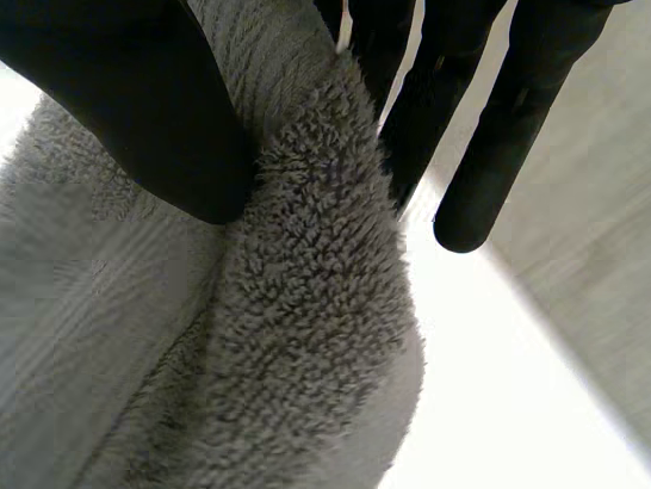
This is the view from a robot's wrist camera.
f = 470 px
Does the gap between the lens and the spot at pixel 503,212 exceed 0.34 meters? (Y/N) Y
